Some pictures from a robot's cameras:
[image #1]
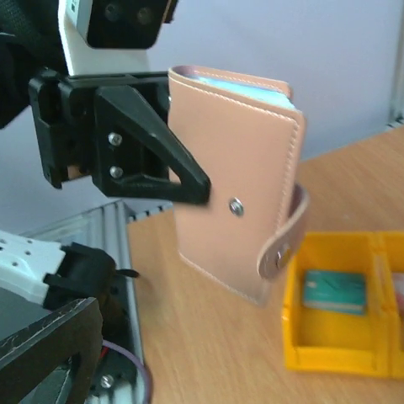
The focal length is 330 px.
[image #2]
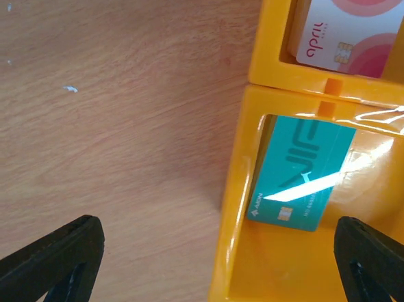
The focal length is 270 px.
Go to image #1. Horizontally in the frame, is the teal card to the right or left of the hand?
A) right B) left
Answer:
A
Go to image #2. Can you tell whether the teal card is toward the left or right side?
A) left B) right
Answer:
B
